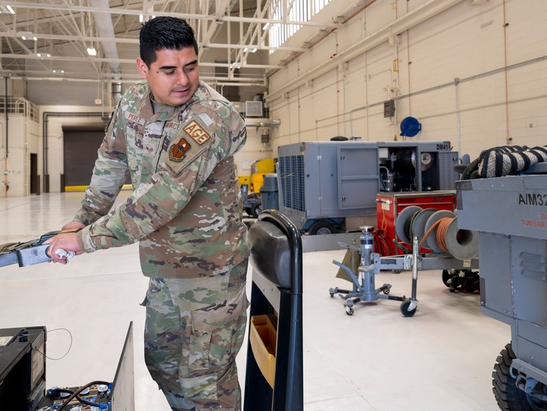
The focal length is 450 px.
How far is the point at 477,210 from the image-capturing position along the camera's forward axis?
2173mm

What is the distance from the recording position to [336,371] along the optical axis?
9.24ft

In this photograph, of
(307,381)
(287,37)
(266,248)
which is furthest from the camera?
(287,37)

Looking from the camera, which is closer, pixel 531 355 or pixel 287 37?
pixel 531 355

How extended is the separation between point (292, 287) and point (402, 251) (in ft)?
17.5

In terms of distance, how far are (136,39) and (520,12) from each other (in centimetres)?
1048

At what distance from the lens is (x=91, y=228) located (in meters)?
1.29

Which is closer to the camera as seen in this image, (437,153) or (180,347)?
(180,347)

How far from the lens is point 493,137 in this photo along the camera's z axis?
8273 mm

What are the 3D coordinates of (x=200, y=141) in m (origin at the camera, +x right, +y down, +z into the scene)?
(-0.22, -0.19, 1.34)

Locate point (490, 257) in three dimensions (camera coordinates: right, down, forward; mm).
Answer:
(1058, 251, 2171)

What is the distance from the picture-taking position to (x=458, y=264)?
424 centimetres

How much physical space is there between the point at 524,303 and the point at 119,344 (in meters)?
2.67

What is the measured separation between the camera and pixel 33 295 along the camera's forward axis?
472cm

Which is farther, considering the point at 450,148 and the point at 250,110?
the point at 250,110

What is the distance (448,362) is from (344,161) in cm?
460

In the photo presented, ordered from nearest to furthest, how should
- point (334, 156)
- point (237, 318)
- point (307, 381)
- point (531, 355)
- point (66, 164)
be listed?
point (237, 318), point (531, 355), point (307, 381), point (334, 156), point (66, 164)

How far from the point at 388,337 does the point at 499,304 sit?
1410mm

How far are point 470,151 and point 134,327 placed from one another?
7.58 metres

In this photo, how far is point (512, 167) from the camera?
1.98 metres

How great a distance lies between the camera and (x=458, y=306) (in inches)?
163

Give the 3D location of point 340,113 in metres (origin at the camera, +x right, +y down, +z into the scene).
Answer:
(2.17, -2.95, 14.49)

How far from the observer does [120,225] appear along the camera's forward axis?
1302 mm
